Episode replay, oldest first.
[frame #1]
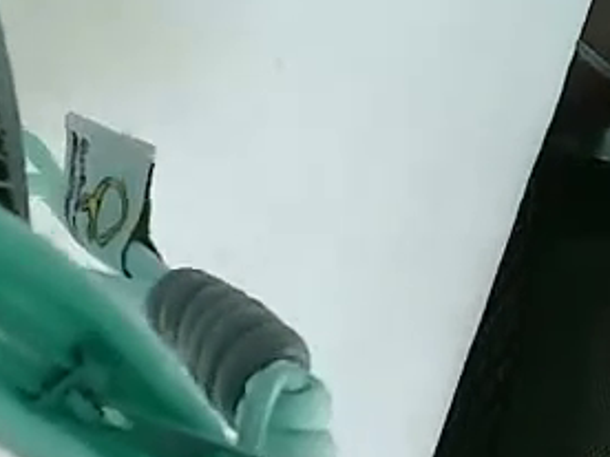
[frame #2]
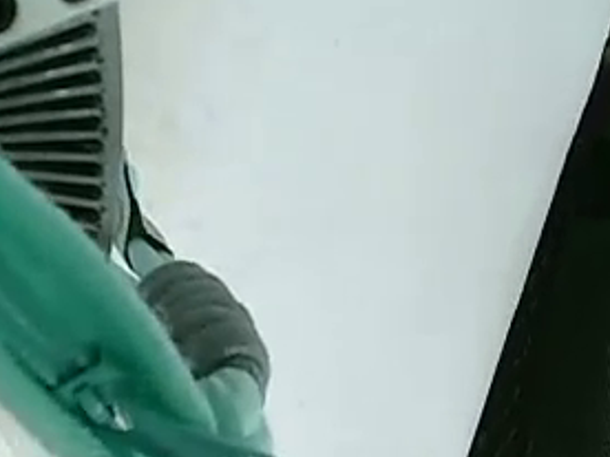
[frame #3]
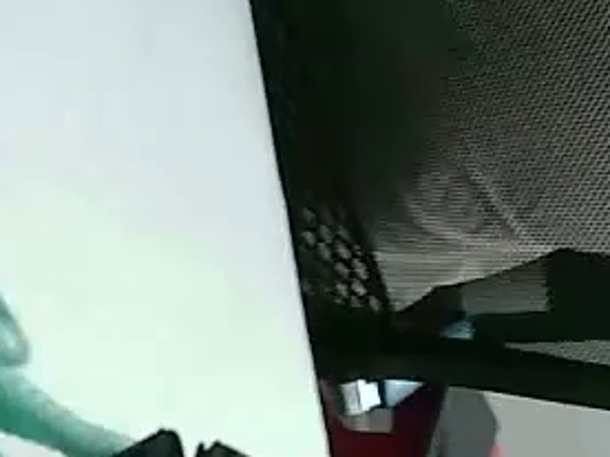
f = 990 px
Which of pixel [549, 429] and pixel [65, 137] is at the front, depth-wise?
That would be pixel [65, 137].
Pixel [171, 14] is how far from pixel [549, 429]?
Best guess: 2081 millimetres.
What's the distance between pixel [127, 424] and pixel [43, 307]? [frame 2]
It's about 20 millimetres.
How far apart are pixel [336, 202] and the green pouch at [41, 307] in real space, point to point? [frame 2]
It's about 283 millimetres.
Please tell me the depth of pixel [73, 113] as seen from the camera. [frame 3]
Roughly 366 millimetres.
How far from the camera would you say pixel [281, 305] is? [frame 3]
It's roughly 462 millimetres from the lens.
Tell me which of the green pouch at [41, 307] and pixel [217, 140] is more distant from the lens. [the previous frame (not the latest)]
Pixel [217, 140] is the farther one.
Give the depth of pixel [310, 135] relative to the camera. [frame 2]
I'd say 392 millimetres.
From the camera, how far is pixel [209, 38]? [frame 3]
433 millimetres, roughly.
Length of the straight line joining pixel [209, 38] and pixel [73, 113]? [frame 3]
The distance is about 88 millimetres.
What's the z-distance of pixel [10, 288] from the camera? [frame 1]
Roughly 135 millimetres.
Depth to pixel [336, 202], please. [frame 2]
It's about 408 millimetres away.
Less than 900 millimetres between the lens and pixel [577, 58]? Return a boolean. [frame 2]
True
